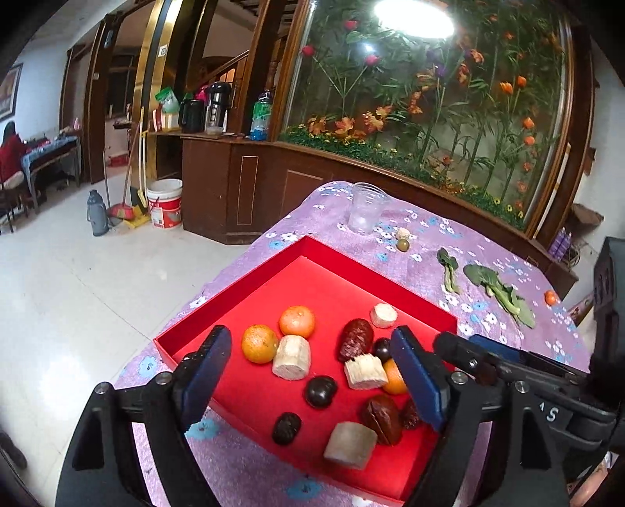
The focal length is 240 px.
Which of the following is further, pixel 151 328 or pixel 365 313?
pixel 151 328

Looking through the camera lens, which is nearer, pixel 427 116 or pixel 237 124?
pixel 427 116

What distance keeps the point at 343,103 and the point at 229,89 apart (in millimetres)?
847

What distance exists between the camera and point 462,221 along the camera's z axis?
1214mm

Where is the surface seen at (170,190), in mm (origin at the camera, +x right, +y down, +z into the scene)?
(-1064, -549, 1524)

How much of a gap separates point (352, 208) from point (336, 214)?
0.05 m

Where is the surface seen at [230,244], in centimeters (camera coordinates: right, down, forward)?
(-57.4, -12.8, 162.3)

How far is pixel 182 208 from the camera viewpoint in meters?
1.56

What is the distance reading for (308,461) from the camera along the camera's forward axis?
13.2cm

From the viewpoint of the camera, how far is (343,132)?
1.22 meters

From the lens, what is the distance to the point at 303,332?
0.688 feet

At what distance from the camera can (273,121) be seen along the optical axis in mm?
1242

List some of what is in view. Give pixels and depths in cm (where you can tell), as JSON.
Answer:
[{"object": "red tray", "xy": [219, 307], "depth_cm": 20.9}, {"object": "small green fruit", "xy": [403, 245], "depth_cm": 43.4}, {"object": "clear plastic cup", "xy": [367, 207]}]

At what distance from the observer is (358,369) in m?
0.18

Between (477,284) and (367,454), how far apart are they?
0.41 m

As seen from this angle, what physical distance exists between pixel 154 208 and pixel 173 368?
1790 mm

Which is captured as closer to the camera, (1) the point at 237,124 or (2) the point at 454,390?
(2) the point at 454,390

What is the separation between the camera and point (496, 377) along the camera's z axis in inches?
3.18
